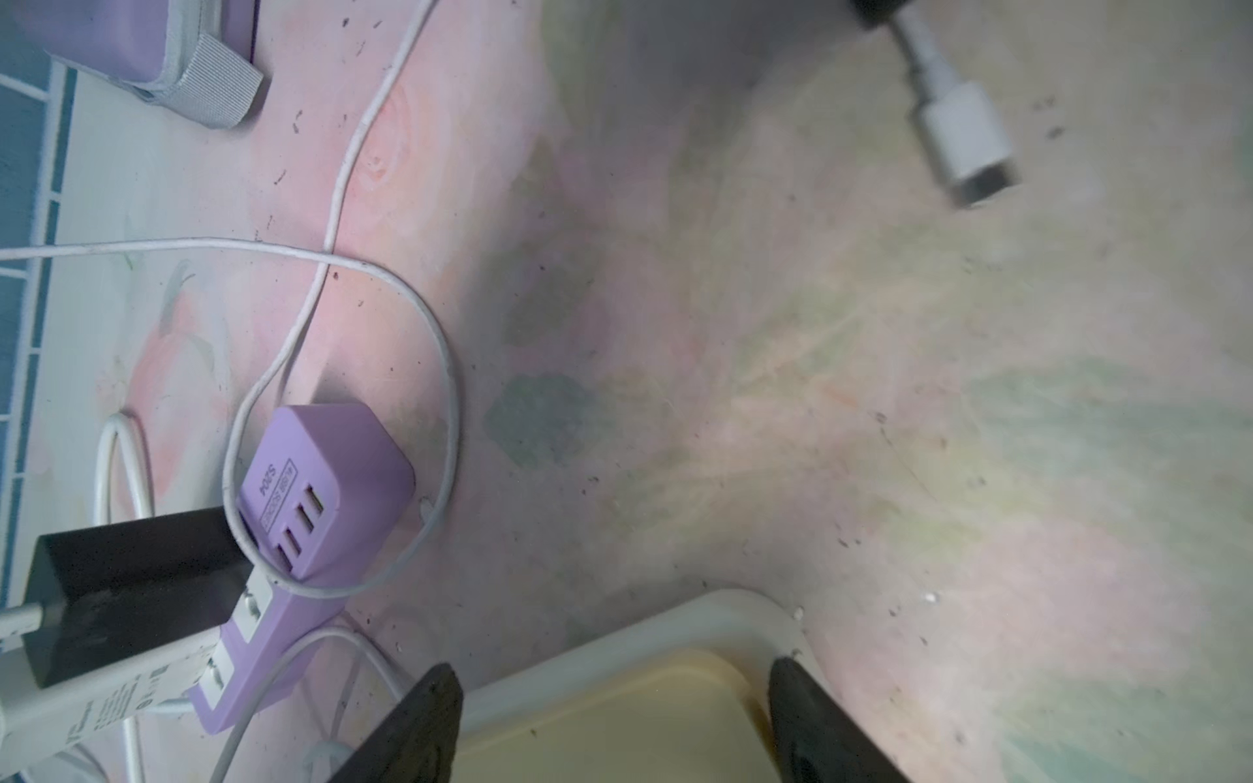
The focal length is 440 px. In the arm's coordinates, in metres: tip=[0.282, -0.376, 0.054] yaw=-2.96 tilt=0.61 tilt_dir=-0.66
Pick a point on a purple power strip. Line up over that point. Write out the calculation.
Purple power strip: at (328, 482)
Where the gripper would land: (667, 597)
Error right in the image: about -0.117 m
Error up in the image: about 0.029 m
Image right, in the arm's axes = (cos(yaw), sin(yaw)) = (cos(-2.96), sin(-2.96)) = (-0.984, -0.181)
Image up, in the arm's axes = (-sin(yaw), cos(yaw)) = (0.181, -0.984)
Move = error right * image right + error up * image up = -0.117 * (-0.984, -0.181) + 0.029 * (0.181, -0.984) = (0.120, -0.007) m
Target = tip + move = (0.282, -0.376) + (0.120, -0.007) = (0.402, -0.383) m
Distance to move = sqrt(0.120^2 + (-0.007)^2) = 0.120 m
Lined up already (within 0.02 m)? 0.120 >= 0.02, so no
